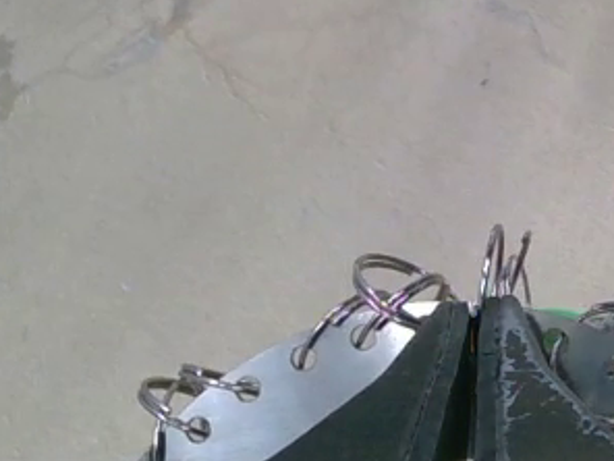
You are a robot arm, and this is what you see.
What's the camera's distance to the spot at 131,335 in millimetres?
267 mm

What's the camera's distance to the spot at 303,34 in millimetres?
322 mm

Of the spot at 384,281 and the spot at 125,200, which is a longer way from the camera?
The spot at 125,200

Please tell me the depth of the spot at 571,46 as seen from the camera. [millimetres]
283 mm

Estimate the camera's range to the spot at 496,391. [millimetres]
99 mm

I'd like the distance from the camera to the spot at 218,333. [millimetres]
259 mm

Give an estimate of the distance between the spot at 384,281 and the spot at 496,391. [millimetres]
153 mm

